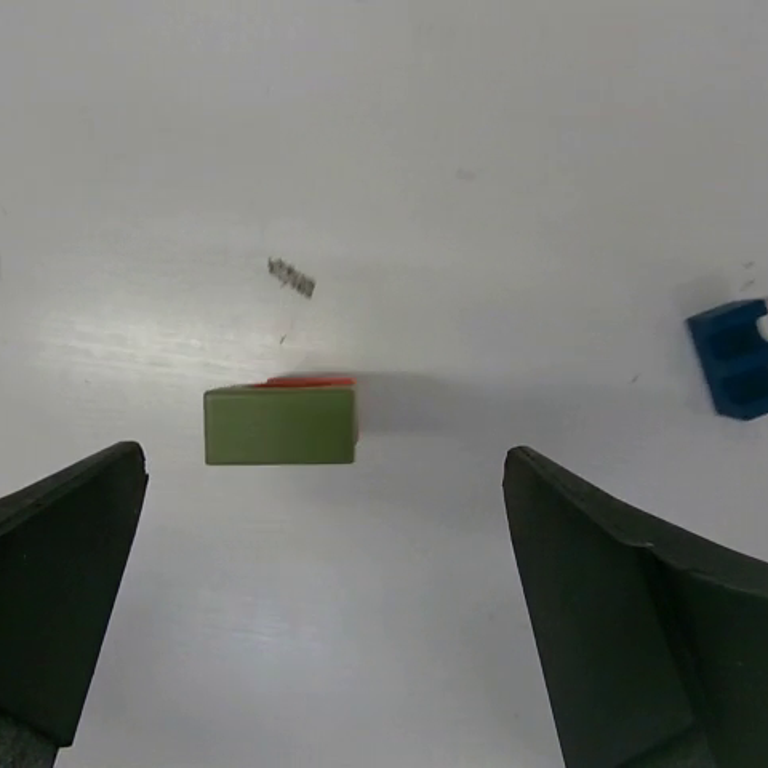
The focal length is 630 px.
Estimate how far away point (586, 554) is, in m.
0.099
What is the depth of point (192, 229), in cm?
36.5
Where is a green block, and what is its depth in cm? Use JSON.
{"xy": [255, 424], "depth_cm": 24.7}
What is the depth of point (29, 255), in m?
0.369
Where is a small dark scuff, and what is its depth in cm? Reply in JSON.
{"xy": [287, 272], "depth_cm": 36.4}
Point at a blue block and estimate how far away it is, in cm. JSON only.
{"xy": [738, 356], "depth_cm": 33.3}
